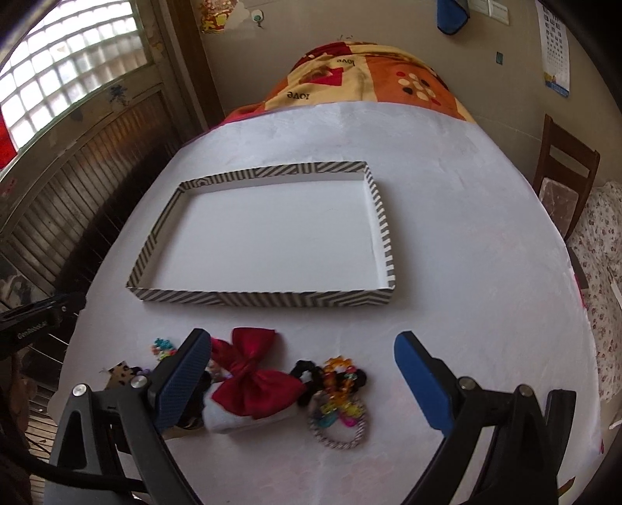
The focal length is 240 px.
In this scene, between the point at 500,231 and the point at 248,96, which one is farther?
the point at 248,96

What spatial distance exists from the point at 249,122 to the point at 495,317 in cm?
57.7

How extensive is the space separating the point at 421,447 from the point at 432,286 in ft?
0.581

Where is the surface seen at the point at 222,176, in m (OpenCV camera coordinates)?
(-0.133, -0.152, 0.375)

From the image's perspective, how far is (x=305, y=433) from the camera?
0.582 ft

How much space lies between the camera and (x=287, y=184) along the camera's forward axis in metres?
0.377

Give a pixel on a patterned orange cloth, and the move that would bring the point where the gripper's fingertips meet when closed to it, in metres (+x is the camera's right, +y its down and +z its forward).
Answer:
[365,81], offset (0.161, -0.492, 0.314)

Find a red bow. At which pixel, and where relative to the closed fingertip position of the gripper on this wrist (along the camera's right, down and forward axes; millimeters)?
(256,373), offset (-36, 51, 49)

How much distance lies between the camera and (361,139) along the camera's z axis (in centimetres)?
39.8

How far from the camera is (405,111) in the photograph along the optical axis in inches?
15.43

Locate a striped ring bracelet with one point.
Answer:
(338, 431)

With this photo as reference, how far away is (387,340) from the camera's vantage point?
0.717 feet

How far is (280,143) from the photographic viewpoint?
432mm

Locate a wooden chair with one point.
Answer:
[563,175]

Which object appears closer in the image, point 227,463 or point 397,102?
point 227,463

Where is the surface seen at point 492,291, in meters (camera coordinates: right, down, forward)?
(0.241, 0.032, 0.224)

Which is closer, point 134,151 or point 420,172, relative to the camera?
point 420,172

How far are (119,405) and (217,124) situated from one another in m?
0.962

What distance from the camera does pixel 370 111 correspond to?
1.325ft

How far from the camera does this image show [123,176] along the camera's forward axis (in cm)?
46.0

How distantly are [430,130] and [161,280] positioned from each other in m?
0.562
